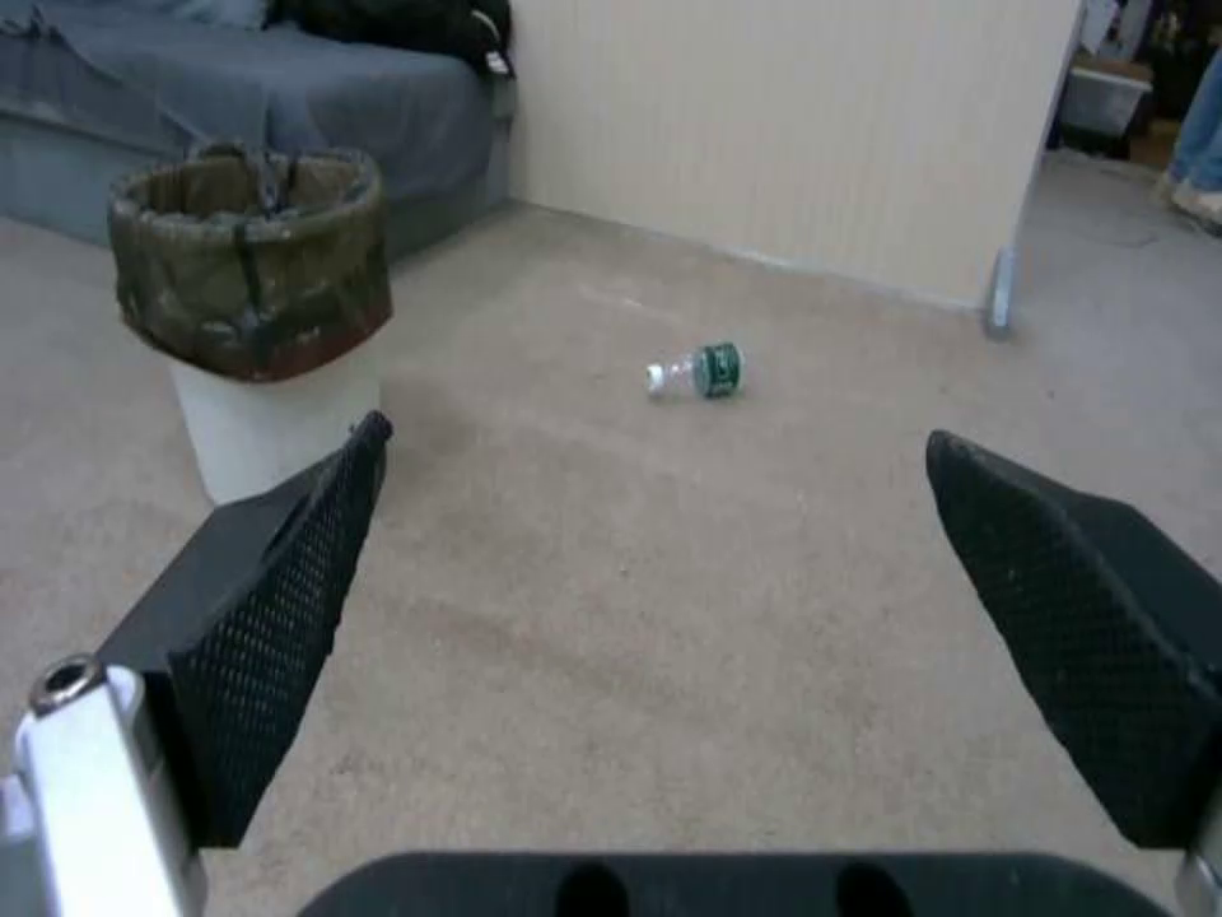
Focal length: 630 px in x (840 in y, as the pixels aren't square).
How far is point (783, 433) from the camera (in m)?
0.921
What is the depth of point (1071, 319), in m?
1.415
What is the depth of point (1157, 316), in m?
1.483
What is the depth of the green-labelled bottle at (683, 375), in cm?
98.4
